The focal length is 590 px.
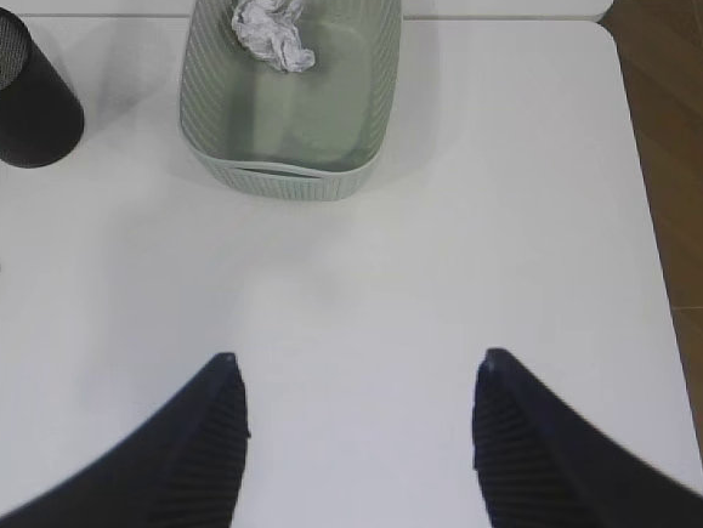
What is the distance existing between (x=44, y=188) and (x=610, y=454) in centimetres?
51.3

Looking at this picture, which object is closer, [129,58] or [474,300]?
[474,300]

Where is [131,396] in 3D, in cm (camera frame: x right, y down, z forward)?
(-16.4, 9.9, 45.5)

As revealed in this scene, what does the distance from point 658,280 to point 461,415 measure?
0.663ft

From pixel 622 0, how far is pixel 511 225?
1142 mm

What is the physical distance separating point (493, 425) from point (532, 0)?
1.832 ft

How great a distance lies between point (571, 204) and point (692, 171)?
928 millimetres

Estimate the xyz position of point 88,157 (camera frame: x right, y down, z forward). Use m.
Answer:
(-0.221, -0.090, 0.506)

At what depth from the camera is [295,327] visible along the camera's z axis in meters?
0.475

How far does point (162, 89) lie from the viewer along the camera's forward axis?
52.5 centimetres

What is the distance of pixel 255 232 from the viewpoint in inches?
19.45

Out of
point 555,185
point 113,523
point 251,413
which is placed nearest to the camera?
point 113,523

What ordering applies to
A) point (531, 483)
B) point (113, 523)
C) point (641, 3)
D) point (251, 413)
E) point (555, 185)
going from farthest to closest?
point (641, 3), point (555, 185), point (251, 413), point (531, 483), point (113, 523)

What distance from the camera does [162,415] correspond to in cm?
9.2

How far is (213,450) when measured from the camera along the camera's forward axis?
0.096 metres

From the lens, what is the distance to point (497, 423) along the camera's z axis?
10.2 centimetres

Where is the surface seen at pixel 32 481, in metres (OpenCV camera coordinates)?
(-0.226, 0.154, 0.436)

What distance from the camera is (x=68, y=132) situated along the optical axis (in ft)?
1.608

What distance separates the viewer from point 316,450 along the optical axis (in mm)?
451

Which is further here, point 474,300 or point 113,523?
point 474,300

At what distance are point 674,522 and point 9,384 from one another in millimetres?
489

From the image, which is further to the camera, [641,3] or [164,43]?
[641,3]

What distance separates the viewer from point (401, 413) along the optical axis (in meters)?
0.461
